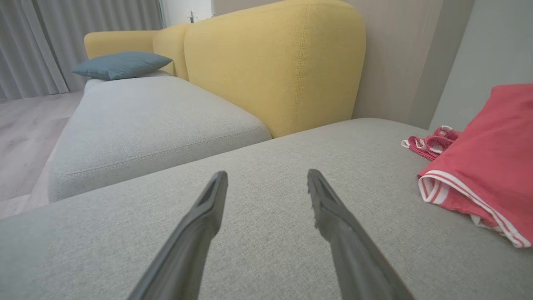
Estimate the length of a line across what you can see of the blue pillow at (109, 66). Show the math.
Actual size ≈ 66.8 cm
Edge pixels: (72, 71), (171, 59)
Size in the image = √((171 − 72)² + (71 − 59)²) = 100 px
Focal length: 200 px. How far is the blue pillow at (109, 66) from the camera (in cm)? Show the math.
Distance = focal length × actual size / size in the image = 200 × 66.8 / 100 = 133.6 cm
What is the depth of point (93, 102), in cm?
75.2
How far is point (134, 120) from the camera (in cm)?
55.4
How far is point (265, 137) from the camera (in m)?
0.637
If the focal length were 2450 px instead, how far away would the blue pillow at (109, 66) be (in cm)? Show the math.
Distance = focal length × actual size / size in the image = 2450 × 66.8 / 100 = 1636.6 cm
